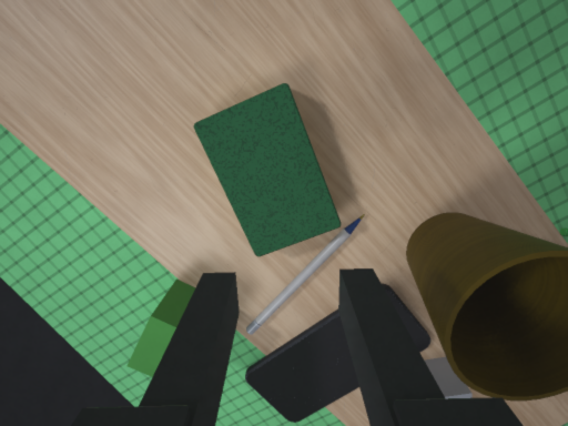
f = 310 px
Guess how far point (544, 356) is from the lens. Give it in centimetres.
18 centimetres, roughly.

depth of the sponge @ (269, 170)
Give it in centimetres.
Close to 20 centimetres.

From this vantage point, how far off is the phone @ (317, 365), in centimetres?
The camera is 28 centimetres from the phone @ (317, 365).

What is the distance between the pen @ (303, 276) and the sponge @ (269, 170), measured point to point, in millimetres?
Around 95 millimetres, point to point.

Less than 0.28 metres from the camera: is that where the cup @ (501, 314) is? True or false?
true

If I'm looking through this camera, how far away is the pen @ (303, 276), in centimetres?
About 25 centimetres from the camera.

